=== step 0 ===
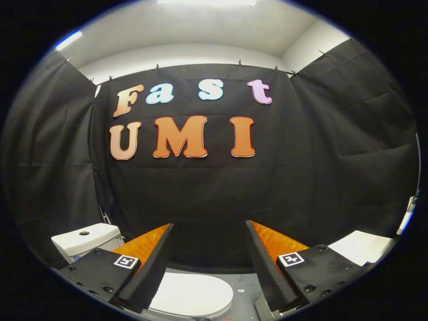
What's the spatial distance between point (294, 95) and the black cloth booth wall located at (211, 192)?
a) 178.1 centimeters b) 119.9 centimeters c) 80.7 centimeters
b)
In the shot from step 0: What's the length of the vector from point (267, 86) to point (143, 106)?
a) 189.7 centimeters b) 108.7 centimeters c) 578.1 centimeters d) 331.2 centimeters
b)
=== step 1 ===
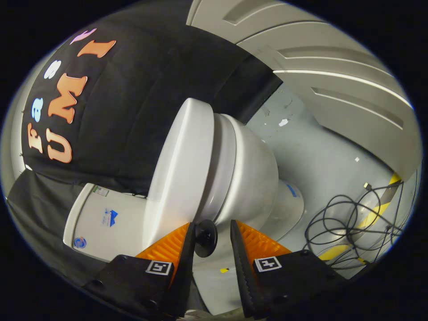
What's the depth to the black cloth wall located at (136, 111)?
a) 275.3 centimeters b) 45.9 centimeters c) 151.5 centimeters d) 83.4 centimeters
d)
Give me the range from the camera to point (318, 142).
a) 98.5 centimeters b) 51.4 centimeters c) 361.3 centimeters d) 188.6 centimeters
b)
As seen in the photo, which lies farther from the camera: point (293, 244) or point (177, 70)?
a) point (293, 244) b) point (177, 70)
b)
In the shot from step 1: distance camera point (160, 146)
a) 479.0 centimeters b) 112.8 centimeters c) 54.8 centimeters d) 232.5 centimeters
b)
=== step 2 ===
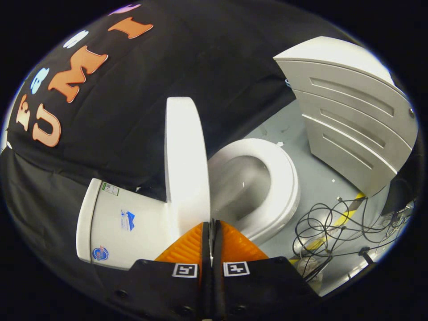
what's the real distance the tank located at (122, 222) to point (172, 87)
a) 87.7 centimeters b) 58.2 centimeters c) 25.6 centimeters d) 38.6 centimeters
a)
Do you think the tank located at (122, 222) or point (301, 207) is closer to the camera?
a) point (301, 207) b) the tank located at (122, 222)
b)
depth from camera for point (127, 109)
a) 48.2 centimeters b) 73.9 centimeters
b)
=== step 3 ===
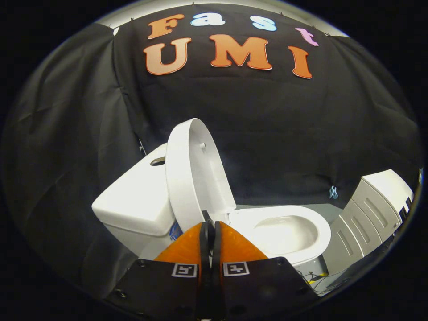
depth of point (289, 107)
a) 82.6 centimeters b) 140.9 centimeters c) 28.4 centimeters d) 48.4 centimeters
a)
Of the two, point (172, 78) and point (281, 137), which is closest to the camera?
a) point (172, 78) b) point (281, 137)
a)
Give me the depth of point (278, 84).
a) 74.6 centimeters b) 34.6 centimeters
a)
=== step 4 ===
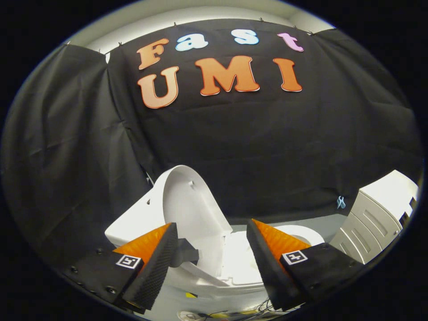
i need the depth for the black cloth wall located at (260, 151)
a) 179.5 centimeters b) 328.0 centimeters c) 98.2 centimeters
c)
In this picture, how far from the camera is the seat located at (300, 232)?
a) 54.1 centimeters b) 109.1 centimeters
a)
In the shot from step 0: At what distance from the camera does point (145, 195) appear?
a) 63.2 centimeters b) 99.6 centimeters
b)
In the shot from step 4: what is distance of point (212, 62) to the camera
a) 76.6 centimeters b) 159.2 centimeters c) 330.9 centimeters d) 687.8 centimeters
a)
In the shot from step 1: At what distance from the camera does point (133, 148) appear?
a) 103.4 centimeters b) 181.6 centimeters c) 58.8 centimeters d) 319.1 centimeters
a)
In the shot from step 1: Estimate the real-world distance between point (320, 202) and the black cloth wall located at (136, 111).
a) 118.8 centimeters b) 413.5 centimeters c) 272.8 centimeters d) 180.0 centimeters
a)
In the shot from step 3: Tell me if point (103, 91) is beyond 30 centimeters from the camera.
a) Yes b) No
a)
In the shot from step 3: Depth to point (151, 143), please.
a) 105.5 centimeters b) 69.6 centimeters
a)
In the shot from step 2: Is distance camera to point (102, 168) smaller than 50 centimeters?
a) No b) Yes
a)
